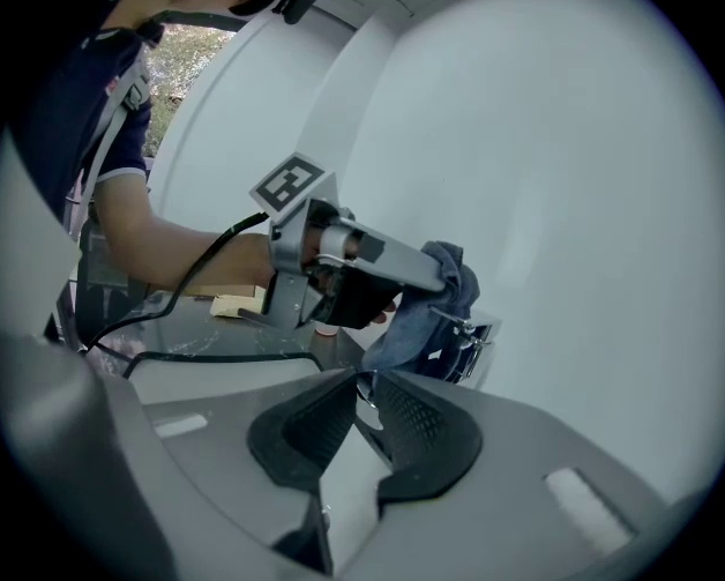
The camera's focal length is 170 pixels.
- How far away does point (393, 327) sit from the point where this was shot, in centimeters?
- Maybe 14.2cm.
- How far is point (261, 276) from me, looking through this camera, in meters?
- 0.167m.
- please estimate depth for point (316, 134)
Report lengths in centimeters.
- Its depth is about 45.5cm.
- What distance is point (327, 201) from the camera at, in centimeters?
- That's 12.4cm.
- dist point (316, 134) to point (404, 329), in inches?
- My estimate is 26.2in.
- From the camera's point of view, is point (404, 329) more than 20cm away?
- No.
